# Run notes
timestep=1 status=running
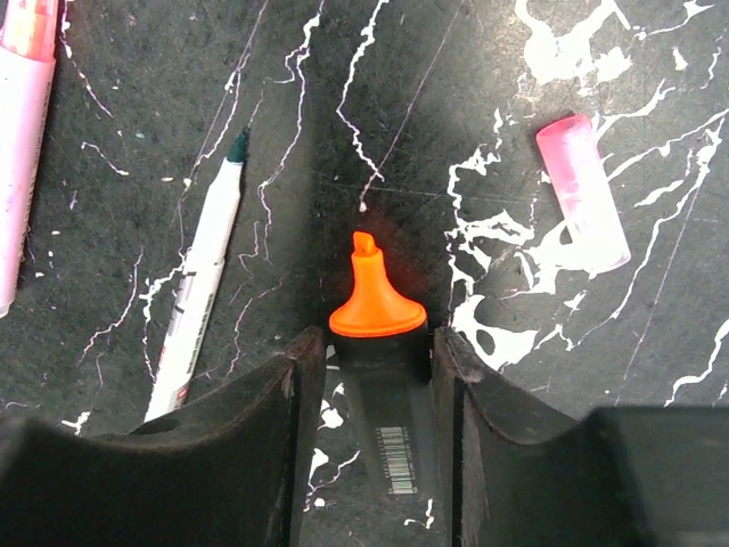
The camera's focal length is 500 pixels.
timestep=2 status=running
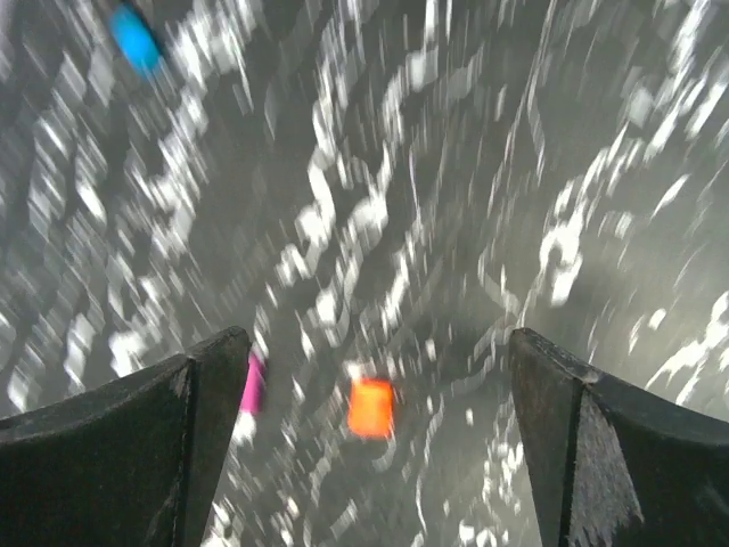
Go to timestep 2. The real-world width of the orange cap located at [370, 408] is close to 3.0 centimeters.
